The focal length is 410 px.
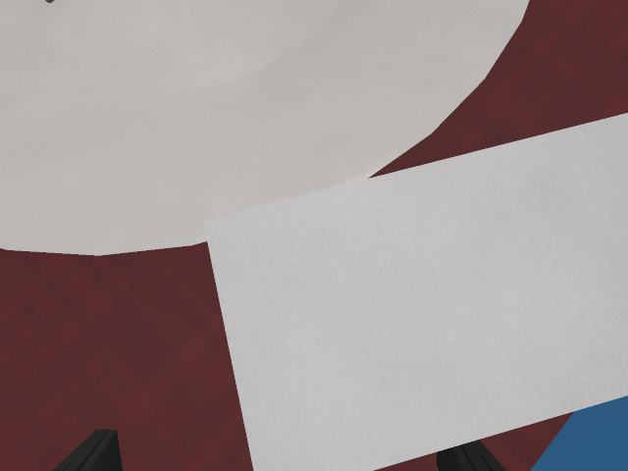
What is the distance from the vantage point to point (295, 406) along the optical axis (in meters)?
0.065

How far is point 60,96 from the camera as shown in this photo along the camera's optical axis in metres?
0.131

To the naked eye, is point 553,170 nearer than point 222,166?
Yes

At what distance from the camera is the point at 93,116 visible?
128 millimetres

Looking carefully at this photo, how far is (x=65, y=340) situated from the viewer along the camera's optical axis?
117 millimetres

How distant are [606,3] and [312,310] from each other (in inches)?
6.26

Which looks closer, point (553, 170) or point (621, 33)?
point (553, 170)

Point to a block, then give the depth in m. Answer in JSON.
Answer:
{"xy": [430, 302], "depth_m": 0.069}

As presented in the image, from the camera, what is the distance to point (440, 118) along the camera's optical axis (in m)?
0.111

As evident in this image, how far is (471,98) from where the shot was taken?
5.34 inches

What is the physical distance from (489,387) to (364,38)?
110 mm

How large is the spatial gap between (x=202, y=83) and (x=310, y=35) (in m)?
0.039

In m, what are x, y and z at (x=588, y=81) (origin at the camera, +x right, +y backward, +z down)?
(0.091, -0.137, -0.051)

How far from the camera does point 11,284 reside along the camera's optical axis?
0.397 ft

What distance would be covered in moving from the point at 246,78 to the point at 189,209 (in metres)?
0.052

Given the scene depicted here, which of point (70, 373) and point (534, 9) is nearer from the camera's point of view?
point (70, 373)

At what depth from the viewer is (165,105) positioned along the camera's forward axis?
130 mm

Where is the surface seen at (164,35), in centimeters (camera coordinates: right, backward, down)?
(-5.0, -13.9, -6.7)
